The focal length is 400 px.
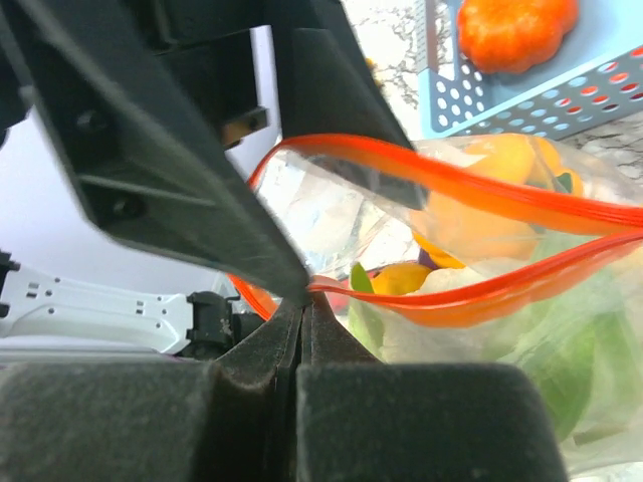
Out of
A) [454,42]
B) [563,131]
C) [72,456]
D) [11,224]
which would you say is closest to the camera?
[72,456]

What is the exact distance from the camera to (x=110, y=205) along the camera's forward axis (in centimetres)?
13.0

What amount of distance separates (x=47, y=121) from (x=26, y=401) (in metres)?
0.101

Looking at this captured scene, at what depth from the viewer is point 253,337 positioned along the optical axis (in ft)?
0.311

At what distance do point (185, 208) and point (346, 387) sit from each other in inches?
3.90

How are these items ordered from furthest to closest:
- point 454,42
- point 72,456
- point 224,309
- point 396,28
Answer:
point 224,309 > point 396,28 > point 454,42 > point 72,456

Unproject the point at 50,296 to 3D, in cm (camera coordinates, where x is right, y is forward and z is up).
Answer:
(-27.3, 38.9, -5.3)

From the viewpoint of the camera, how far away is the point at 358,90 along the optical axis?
0.135m

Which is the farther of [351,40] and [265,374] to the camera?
[351,40]

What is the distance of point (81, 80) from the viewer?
108 millimetres

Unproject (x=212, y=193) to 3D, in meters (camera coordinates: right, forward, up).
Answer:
(-0.029, 0.103, 0.013)

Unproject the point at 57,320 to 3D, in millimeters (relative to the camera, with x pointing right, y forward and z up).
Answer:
(-267, 390, -78)

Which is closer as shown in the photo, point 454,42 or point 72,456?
point 72,456

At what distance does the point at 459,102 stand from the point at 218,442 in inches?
12.90

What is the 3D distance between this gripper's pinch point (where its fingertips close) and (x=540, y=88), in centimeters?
18.6

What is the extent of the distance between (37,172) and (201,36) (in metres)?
0.618

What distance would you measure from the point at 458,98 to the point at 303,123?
20.4 cm

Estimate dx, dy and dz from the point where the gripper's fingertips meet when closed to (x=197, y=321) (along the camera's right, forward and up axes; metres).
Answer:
(-0.154, 0.347, -0.080)

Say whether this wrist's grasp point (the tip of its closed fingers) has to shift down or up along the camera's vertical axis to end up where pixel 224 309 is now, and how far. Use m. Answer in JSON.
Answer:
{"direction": "down", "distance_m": 0.071}

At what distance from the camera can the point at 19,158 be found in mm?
583

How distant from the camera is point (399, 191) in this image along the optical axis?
0.473 feet

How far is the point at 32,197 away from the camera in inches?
24.11

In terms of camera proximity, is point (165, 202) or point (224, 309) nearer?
point (165, 202)

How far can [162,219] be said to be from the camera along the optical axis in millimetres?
132

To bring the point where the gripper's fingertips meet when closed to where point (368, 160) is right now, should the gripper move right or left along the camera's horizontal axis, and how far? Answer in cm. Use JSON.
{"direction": "right", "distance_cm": 2.2}

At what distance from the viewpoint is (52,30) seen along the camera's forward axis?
87 millimetres

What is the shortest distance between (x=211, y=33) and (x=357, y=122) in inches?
2.33
